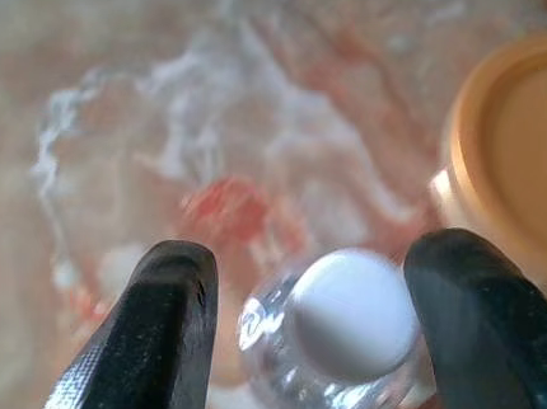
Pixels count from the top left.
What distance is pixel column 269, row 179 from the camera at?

That's 27.2cm.

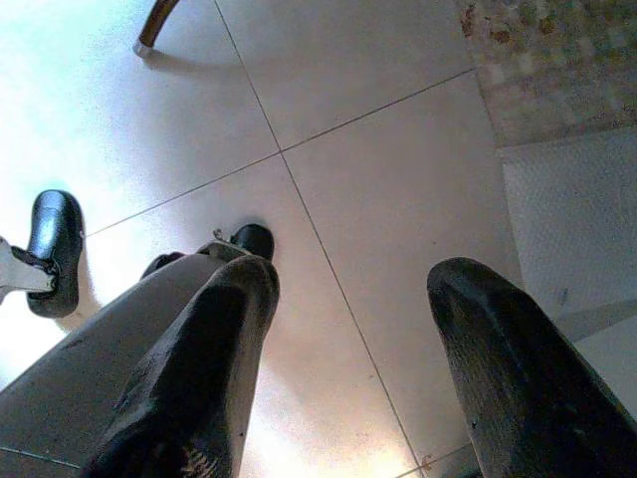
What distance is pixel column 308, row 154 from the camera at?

That's 62.6cm.

